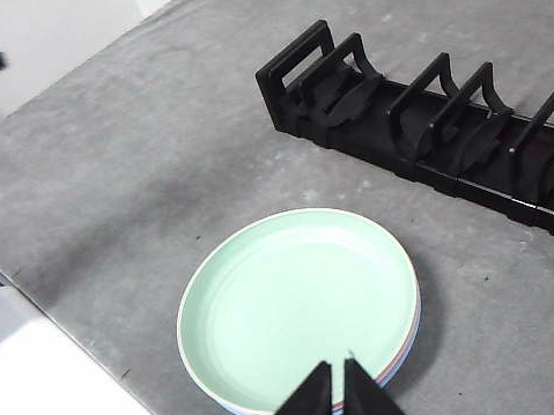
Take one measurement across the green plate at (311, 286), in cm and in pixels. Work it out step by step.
Real span ≈ 20.2 cm
Edges: (177, 329), (417, 294)
Span in pixels = √((417 − 177)² + (329 − 294)²) = 243 px
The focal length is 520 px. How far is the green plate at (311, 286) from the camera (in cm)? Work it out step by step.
Distance = focal length × real span / span in pixels = 520 × 20.2 / 243 = 43.2 cm
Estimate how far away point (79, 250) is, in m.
0.59
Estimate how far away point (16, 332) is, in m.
0.53
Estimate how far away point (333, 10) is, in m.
0.79
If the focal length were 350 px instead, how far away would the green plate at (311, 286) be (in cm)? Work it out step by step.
Distance = focal length × real span / span in pixels = 350 × 20.2 / 243 = 29.1 cm
